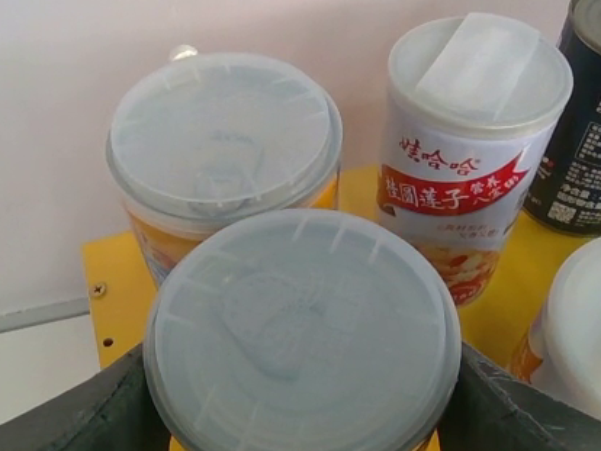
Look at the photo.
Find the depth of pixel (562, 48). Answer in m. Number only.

0.262

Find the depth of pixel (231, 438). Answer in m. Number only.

0.099

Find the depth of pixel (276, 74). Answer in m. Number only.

0.173

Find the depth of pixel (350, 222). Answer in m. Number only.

0.131

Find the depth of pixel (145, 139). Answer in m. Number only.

0.157

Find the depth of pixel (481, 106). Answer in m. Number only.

0.196

